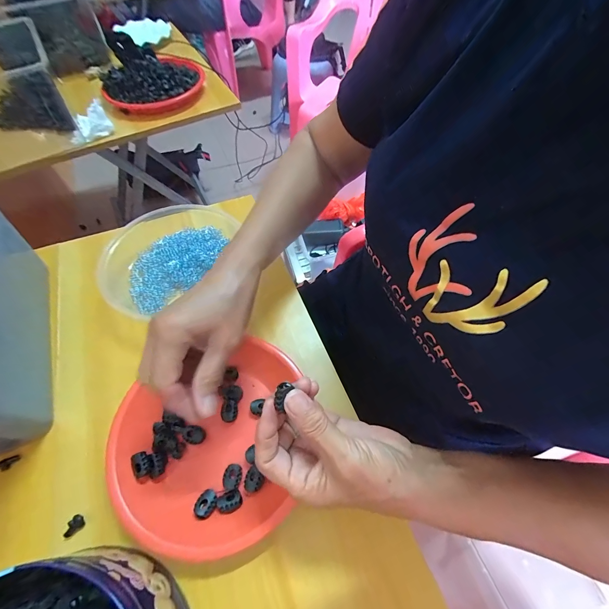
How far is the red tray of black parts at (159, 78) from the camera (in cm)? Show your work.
Edge pixels: (101, 81), (204, 81)
True size ≈ 25.5 cm
Size in the image = 204 − 101 = 103 px
Focal length ≈ 290 px
Depth = focal length × true size ÷ size in the image = 290 × 25.5 ÷ 103 = 71.8 cm
